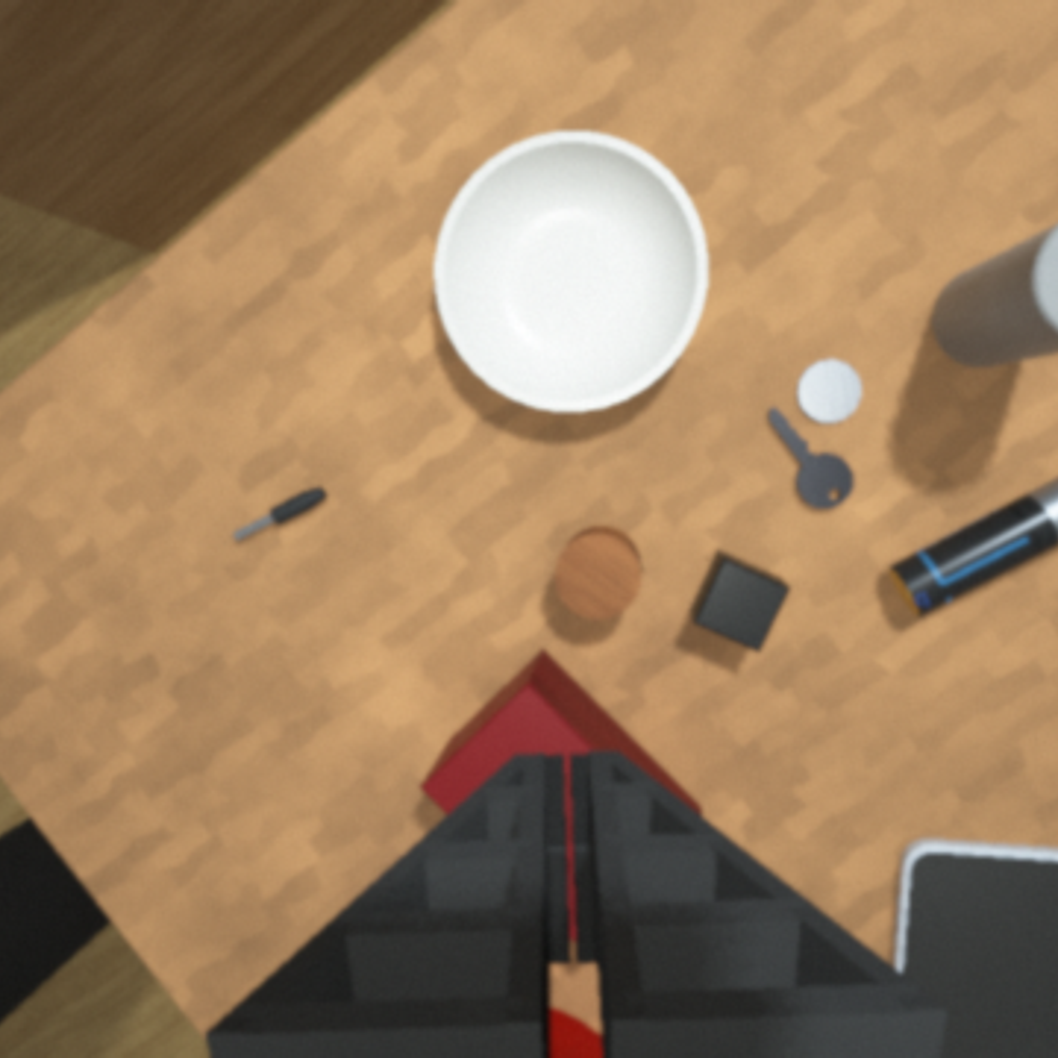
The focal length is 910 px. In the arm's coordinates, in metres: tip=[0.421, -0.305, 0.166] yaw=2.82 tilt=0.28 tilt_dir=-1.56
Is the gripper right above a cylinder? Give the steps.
Cylinder: pixel (598, 571)
Where the gripper would land: (612, 578)
Offset right in the picture: about -0.005 m
Offset up in the picture: about 0.003 m
Picture right, in the arm's axes = (cos(yaw), sin(yaw)) = (cos(2.82), sin(2.82)) = (-0.949, 0.316)
Picture up, in the arm's axes = (-sin(yaw), cos(yaw)) = (-0.316, -0.949)
Move = offset right * picture right + offset up * picture up = -0.005 * (-0.949, 0.316) + 0.003 * (-0.316, -0.949) = (0.004, -0.004) m
Goal = tip + move = (0.421, -0.305) + (0.004, -0.004) = (0.425, -0.309) m
Distance to move = sqrt(0.004^2 + (-0.004)^2) = 0.006 m
Lined up (within 0.02 m)? 0.006 < 0.02, so yes
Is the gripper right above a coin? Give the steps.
Coin: pixel (830, 392)
Where the gripper would land: (612, 578)
Offset right in the picture: about 0.079 m
Offset up in the picture: about 0.063 m
Picture right, in the arm's axes = (cos(yaw), sin(yaw)) = (cos(2.82), sin(2.82)) = (-0.949, 0.316)
Picture up, in the arm's axes = (-sin(yaw), cos(yaw)) = (-0.316, -0.949)
Move = offset right * picture right + offset up * picture up = 0.079 * (-0.949, 0.316) + 0.063 * (-0.316, -0.949) = (-0.095, -0.035) m
Goal = tip + move = (0.421, -0.305) + (-0.095, -0.035) = (0.326, -0.340) m
Distance to move = sqrt((-0.095)^2 + (-0.035)^2) = 0.101 m
Lined up (within 0.02 m)? 0.101 >= 0.02, so no
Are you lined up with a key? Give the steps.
Key: pixel (815, 468)
Where the gripper would land: (612, 578)
Offset right in the picture: about 0.073 m
Offset up in the picture: about 0.036 m
Picture right, in the arm's axes = (cos(yaw), sin(yaw)) = (cos(2.82), sin(2.82)) = (-0.949, 0.316)
Picture up, in the arm's axes = (-sin(yaw), cos(yaw)) = (-0.316, -0.949)
Move = offset right * picture right + offset up * picture up = 0.073 * (-0.949, 0.316) + 0.036 * (-0.316, -0.949) = (-0.081, -0.011) m
Goal = tip + move = (0.421, -0.305) + (-0.081, -0.011) = (0.340, -0.316) m
Distance to move = sqrt((-0.081)^2 + (-0.011)^2) = 0.082 m
Lined up (within 0.02 m)? 0.082 >= 0.02, so no
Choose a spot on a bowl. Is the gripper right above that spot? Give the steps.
Bowl: pixel (571, 271)
Where the gripper would land: (612, 578)
Offset right in the picture: about -0.012 m
Offset up in the picture: about 0.110 m
Picture right, in the arm's axes = (cos(yaw), sin(yaw)) = (cos(2.82), sin(2.82)) = (-0.949, 0.316)
Picture up, in the arm's axes = (-sin(yaw), cos(yaw)) = (-0.316, -0.949)
Move = offset right * picture right + offset up * picture up = -0.012 * (-0.949, 0.316) + 0.110 * (-0.316, -0.949) = (-0.023, -0.108) m
Goal = tip + move = (0.421, -0.305) + (-0.023, -0.108) = (0.398, -0.413) m
Distance to move = sqrt((-0.023)^2 + (-0.108)^2) = 0.110 m
Lined up (within 0.02 m)? 0.110 >= 0.02, so no
